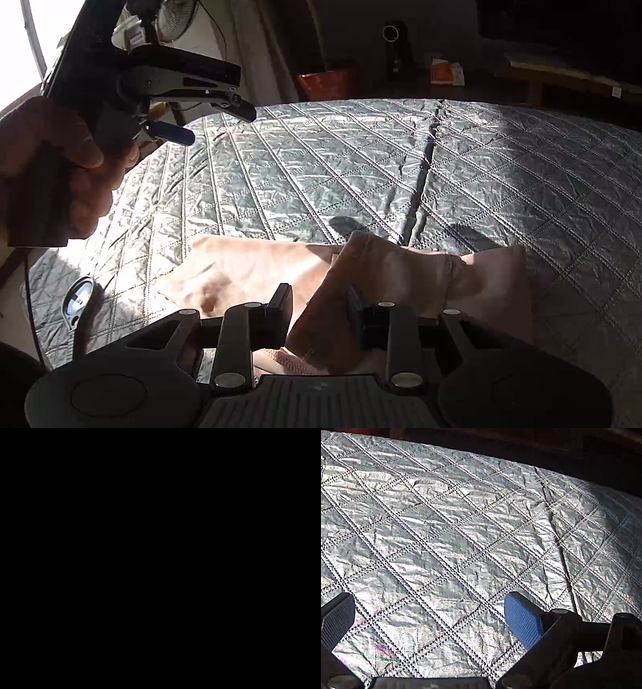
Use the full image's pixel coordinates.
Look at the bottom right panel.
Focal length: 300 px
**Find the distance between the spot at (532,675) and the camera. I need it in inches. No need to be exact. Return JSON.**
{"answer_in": 3}

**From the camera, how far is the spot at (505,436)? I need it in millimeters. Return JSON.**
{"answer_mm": 880}

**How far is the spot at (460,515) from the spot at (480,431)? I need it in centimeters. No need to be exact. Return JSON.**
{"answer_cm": 59}

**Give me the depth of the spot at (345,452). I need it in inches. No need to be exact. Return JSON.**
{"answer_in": 16}

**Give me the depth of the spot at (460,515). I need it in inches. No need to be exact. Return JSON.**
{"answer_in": 15}

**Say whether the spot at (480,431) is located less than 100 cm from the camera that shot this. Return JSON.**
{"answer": true}

